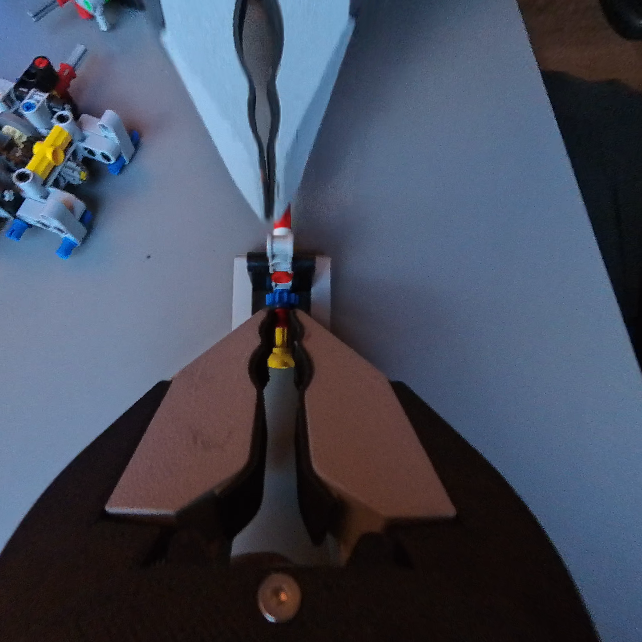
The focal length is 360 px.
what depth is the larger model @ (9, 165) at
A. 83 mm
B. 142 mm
B.
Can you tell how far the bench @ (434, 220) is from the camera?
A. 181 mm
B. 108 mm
A.
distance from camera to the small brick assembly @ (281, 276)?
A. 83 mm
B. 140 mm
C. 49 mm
B.
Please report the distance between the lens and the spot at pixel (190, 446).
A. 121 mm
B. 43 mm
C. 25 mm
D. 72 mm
D.
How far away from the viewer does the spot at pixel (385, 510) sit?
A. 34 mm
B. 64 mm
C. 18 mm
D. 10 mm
B.
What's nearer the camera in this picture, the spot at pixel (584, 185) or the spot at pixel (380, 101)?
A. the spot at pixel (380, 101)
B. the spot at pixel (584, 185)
A.
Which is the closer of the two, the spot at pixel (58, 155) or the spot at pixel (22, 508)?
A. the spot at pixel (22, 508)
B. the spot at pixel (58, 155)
A.
